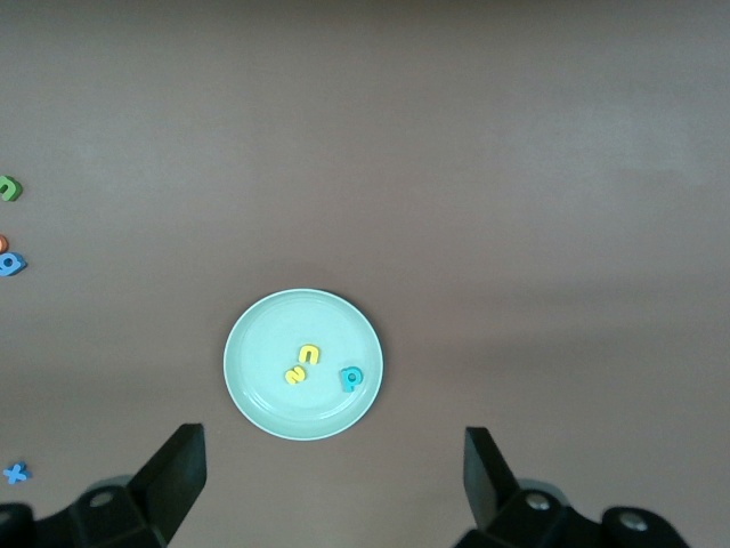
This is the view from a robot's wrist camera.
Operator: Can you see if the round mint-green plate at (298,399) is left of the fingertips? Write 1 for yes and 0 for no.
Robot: 1
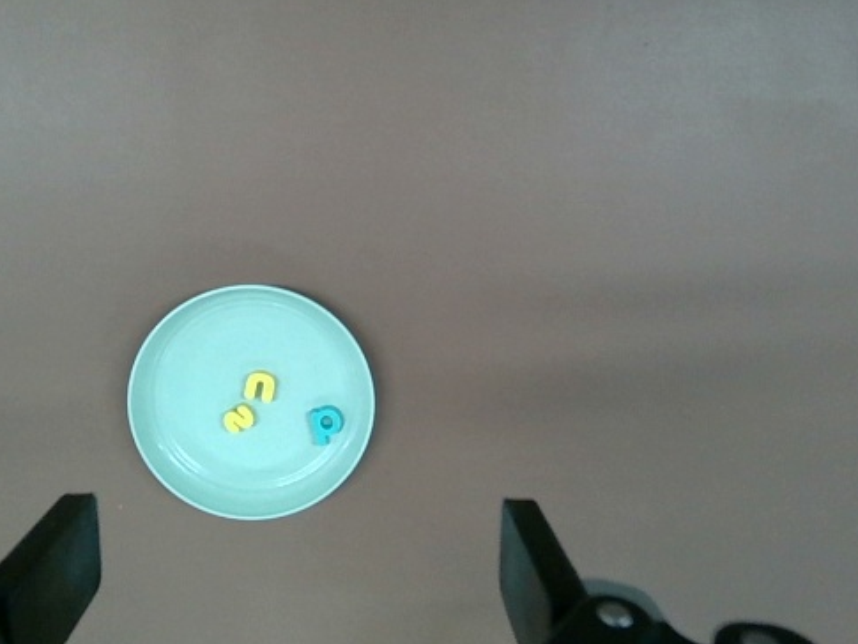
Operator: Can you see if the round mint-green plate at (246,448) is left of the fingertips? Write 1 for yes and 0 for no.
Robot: 1
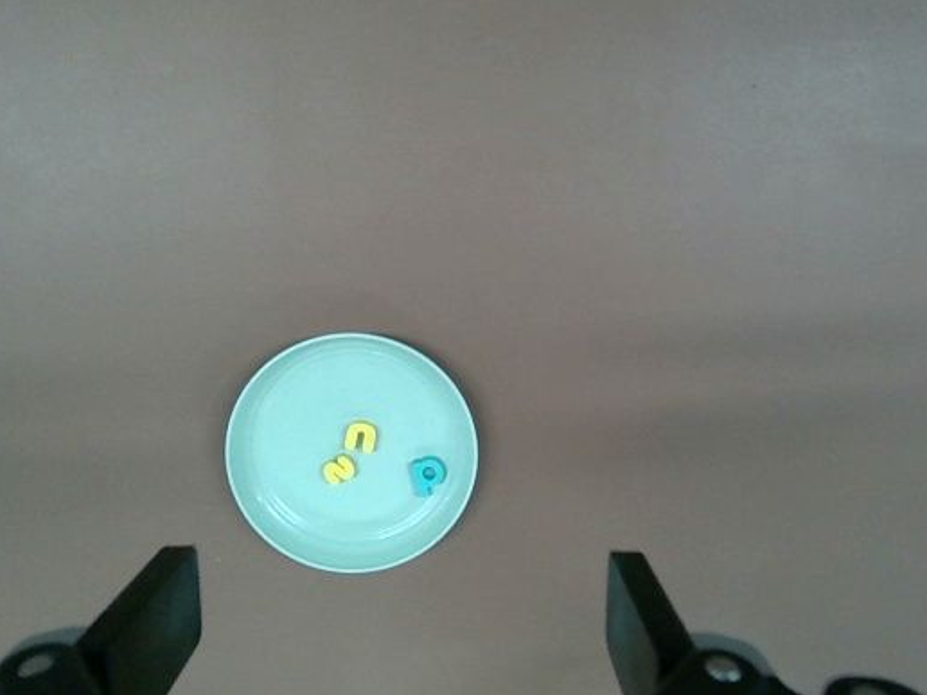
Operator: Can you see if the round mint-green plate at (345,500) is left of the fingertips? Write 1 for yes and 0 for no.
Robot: 1
